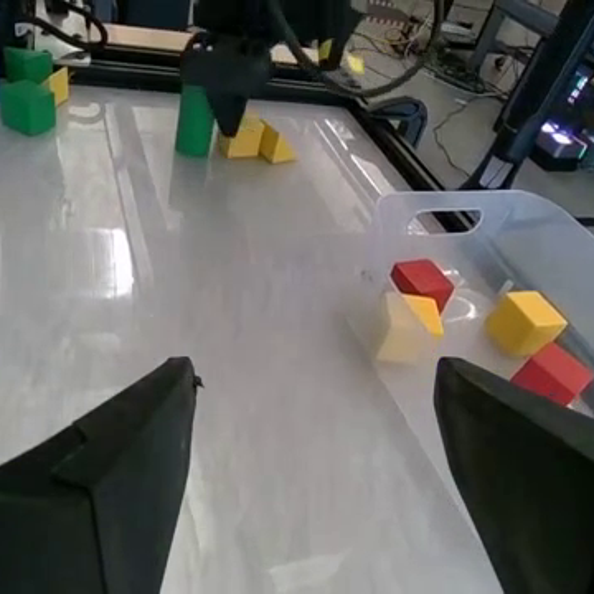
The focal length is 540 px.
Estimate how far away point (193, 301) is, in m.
0.335
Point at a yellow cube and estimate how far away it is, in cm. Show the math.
Position in the image: (525, 322)
Edge pixels: (500, 346), (546, 301)
Size in pixels = sqrt((546 - 500)^2 + (346 - 301)^2) = 64 px
Real size: about 4.1 cm
Distance = focal length * real size / size in pixels = 540 * 4.1 / 64 = 34.6 cm
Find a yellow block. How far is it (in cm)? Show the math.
Position in the image: (238, 147)
Edge pixels: (218, 137), (261, 137)
Size in pixels = 261 - 218 = 43 px
Real size: about 3.8 cm
Distance = focal length * real size / size in pixels = 540 * 3.8 / 43 = 47.7 cm
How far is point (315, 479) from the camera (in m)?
0.263
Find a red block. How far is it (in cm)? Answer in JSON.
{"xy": [553, 373], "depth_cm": 29.9}
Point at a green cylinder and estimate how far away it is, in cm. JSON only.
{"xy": [195, 132], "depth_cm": 45.5}
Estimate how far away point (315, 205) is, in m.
0.448
